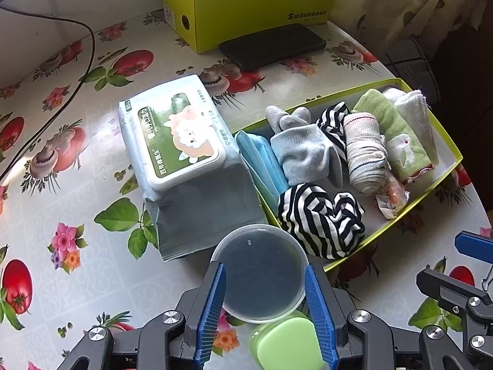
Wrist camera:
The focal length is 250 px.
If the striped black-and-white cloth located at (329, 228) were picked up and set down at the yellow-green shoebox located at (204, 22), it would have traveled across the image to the left.
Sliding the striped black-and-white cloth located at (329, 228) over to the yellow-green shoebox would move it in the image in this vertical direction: up.
